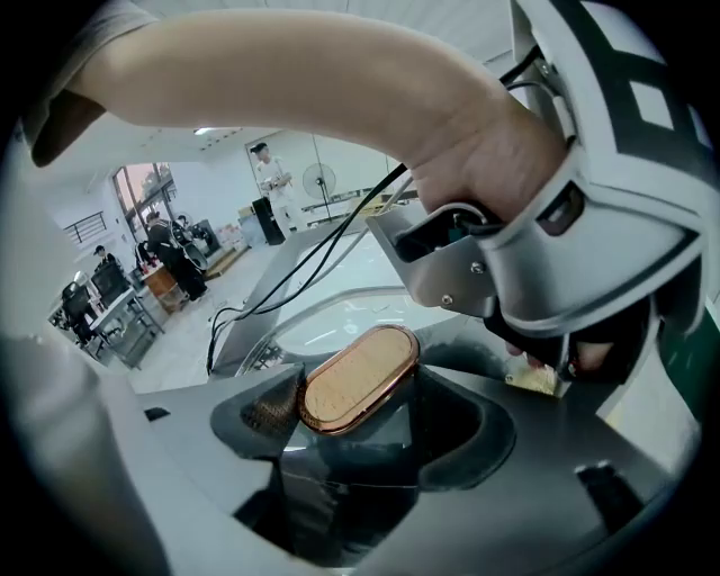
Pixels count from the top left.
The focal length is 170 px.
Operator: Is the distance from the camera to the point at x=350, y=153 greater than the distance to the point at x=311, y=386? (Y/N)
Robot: Y.
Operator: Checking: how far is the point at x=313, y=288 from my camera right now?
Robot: About 0.32m.
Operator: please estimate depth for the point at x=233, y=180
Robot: About 3.29m.
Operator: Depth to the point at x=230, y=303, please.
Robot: About 2.00m.
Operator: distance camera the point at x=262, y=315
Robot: About 0.27m.
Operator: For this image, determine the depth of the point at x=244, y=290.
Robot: About 2.18m.
